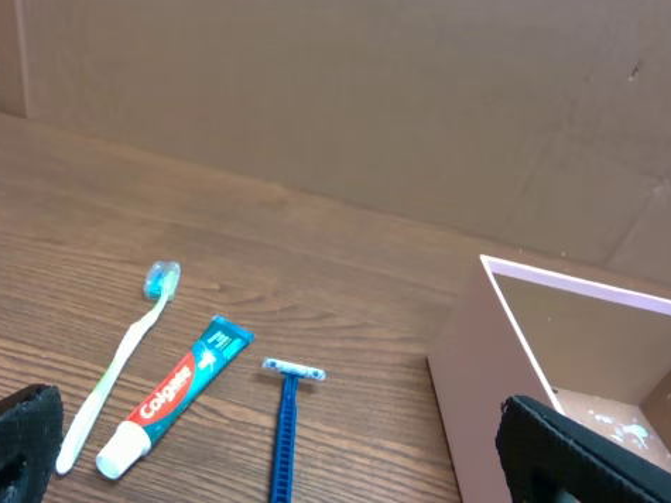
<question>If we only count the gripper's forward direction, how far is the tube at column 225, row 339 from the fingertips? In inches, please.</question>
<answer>8.0 inches</answer>
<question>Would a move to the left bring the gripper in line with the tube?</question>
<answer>yes</answer>
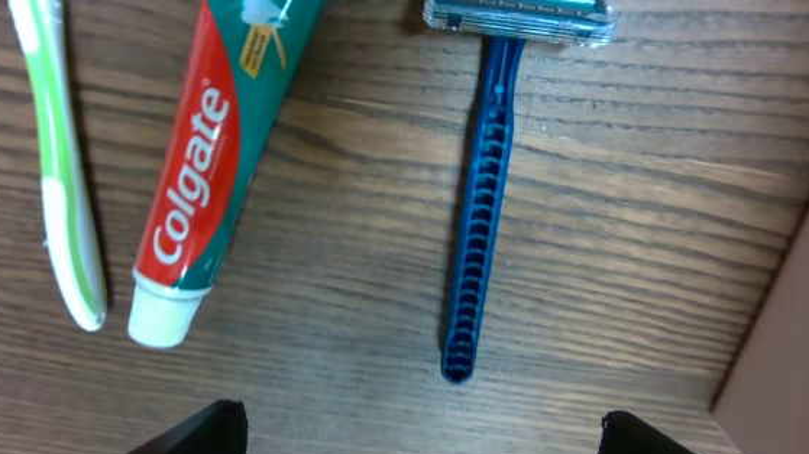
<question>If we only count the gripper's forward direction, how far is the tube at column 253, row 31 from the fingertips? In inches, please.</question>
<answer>2.1 inches</answer>
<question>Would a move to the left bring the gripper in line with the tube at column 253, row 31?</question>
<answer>yes</answer>
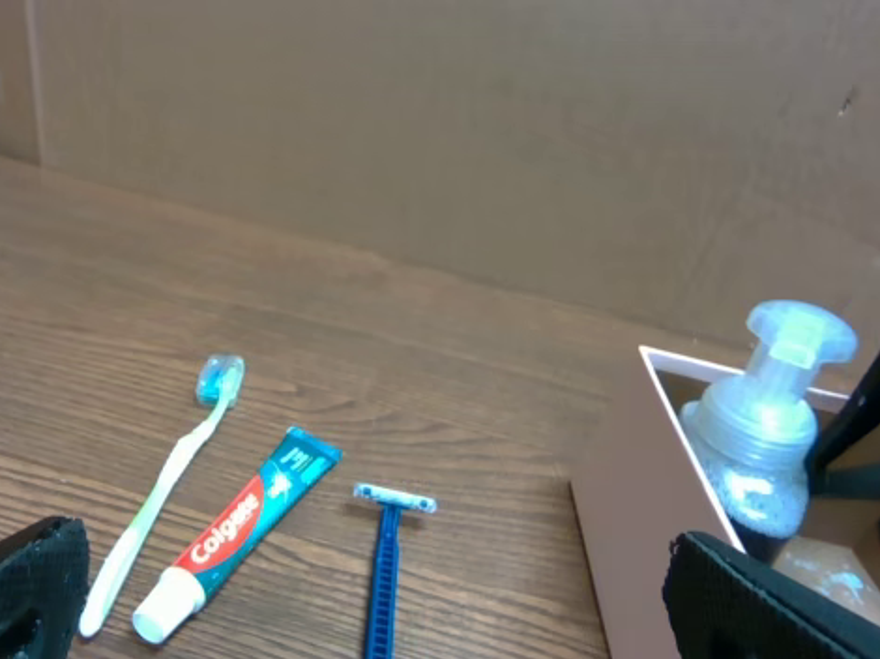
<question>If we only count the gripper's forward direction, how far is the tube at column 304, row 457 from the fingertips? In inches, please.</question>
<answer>8.0 inches</answer>
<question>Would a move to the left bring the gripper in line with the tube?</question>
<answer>yes</answer>
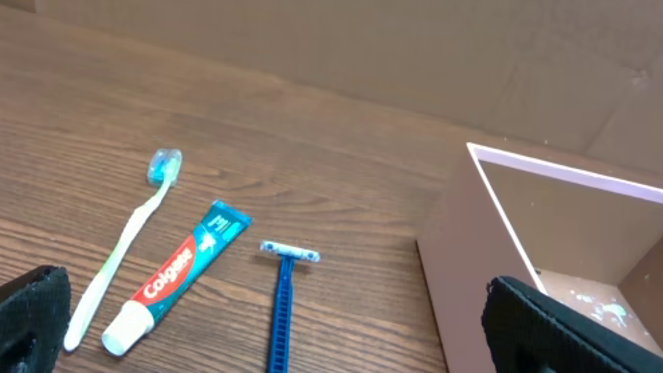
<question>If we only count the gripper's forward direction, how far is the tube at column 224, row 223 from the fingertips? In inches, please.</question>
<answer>8.0 inches</answer>
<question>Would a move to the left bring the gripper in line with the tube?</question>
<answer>yes</answer>
